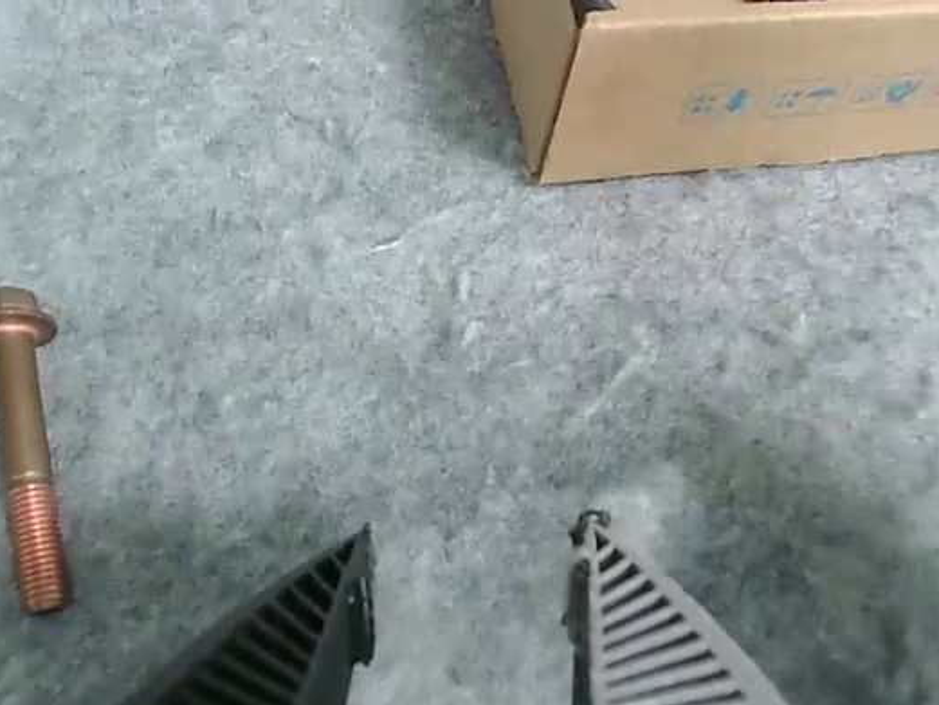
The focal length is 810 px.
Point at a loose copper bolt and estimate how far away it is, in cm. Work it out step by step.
Location: (15, 453)
Edge pixels: (6, 286), (24, 609)
Size in pixels = sqrt((24 - 6)^2 + (609 - 286)^2) = 324 px
Physical size: about 7.3 cm
Depth = focal length * physical size / size in pixels = 810 * 7.3 / 324 = 18.2 cm
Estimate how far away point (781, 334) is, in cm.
20.8
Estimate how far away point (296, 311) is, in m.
0.204
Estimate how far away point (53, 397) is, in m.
0.191
